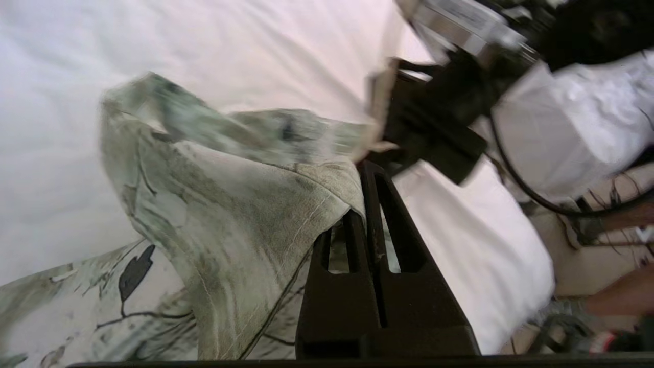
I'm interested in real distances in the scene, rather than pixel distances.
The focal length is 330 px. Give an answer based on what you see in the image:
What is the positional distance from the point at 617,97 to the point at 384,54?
0.80 meters

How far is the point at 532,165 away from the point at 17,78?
1.12m

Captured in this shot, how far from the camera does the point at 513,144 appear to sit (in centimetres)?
98.6

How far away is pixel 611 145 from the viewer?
881 millimetres

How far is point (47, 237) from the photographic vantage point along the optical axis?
29.3 cm

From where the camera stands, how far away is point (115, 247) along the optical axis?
0.31 metres

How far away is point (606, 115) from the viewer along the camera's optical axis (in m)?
0.89

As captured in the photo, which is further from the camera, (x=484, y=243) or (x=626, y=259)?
(x=626, y=259)

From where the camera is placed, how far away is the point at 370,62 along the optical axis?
509 millimetres

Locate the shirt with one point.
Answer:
[229, 213]

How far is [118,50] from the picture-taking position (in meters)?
0.35

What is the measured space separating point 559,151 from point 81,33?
41.86 inches

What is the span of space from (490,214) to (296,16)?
409mm

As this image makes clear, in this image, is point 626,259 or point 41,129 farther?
point 626,259

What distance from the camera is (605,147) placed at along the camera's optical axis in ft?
2.87

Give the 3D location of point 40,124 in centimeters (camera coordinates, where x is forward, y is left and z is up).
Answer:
(31.3, 27.4, 6.0)

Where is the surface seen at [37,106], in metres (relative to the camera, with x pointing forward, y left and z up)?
(0.315, 0.279, 0.079)

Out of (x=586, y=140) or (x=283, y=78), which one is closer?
(x=283, y=78)
